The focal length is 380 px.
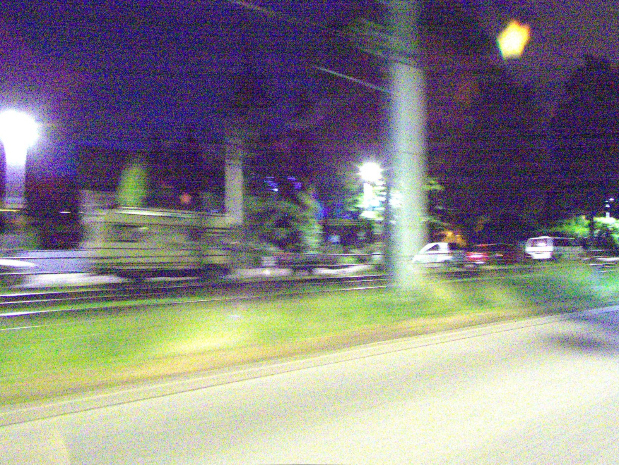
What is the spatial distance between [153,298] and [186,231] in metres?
6.33

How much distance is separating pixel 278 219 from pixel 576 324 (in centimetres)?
2231

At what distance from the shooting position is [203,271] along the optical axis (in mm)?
14259

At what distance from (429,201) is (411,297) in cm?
2434

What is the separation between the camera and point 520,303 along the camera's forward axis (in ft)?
24.3

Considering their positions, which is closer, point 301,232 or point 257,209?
point 257,209

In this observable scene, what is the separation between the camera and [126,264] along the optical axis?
42.4 feet

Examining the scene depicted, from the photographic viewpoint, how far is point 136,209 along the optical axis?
13.0 meters

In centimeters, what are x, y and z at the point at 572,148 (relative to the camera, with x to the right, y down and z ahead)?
(1844, -563, 2694)

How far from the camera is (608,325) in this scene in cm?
643

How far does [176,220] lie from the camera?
13804 millimetres

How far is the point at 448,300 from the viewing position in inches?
273

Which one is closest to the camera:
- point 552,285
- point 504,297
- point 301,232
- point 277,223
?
point 504,297

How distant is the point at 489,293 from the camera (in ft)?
23.8

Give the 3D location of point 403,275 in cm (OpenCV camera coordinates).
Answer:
(165, 72, 670)

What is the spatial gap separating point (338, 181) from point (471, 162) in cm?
1146

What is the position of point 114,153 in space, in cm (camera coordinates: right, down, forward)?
(-1492, -578, 2899)

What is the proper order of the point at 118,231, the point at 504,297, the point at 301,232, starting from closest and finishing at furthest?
the point at 504,297, the point at 118,231, the point at 301,232

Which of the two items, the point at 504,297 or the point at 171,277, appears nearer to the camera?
the point at 504,297

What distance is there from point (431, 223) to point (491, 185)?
45.6 feet

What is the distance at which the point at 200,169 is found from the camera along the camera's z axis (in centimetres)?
3357

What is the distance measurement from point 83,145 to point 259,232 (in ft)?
52.4

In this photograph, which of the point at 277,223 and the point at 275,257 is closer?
the point at 275,257
